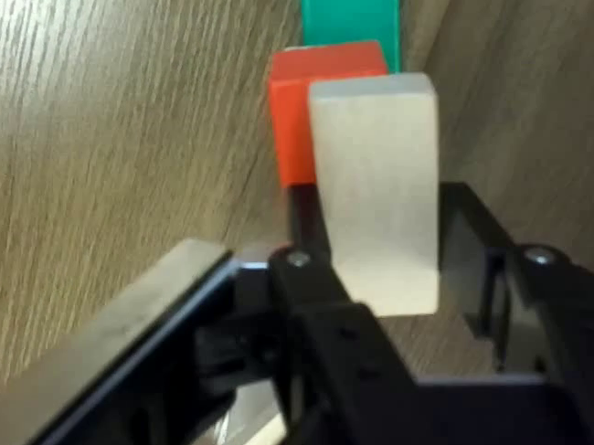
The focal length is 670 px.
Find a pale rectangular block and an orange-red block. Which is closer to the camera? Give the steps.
Pale rectangular block: at (376, 111), depth ≈ 15.7 cm
Orange-red block: at (334, 61), depth ≈ 17.9 cm
Compare the depths: 15.7 < 17.9
Answer: pale rectangular block
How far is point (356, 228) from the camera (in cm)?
16.8
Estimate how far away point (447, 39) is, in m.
0.240
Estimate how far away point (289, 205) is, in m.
0.159
